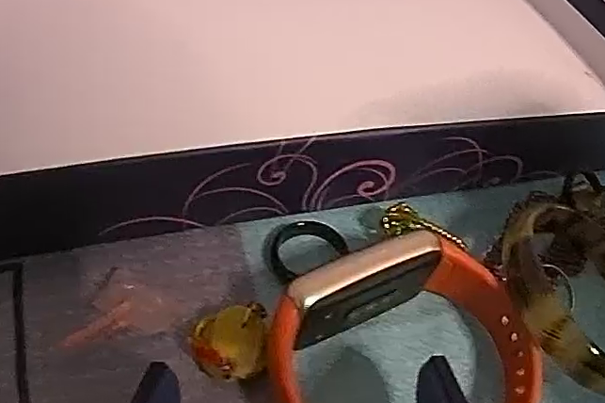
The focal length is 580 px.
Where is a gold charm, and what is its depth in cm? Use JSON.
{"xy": [227, 343], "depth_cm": 13.4}
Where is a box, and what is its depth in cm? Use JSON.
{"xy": [122, 71], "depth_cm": 20.2}
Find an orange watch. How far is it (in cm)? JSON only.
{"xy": [384, 275], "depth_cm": 13.5}
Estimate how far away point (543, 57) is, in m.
0.25
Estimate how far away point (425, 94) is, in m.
0.21
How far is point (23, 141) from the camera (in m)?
0.17
